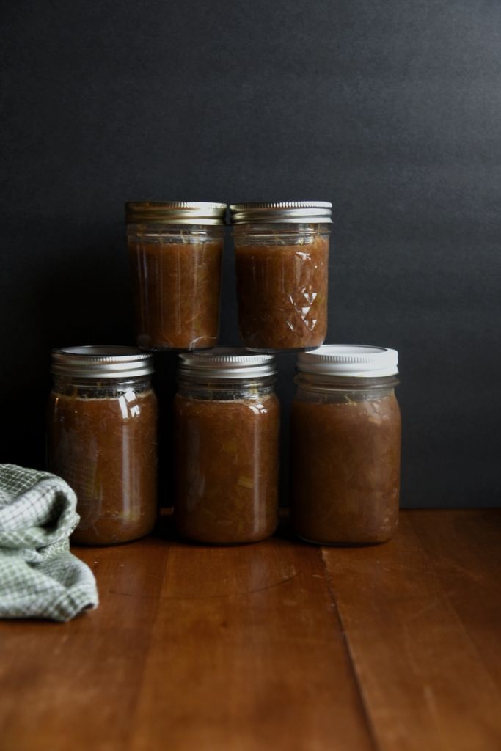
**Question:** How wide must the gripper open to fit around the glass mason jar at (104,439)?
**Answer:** ~7.6 cm

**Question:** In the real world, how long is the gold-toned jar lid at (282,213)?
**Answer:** ~6.9 cm

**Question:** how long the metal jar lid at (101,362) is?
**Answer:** ~7.0 cm

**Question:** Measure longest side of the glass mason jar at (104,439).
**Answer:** ~13.6 cm

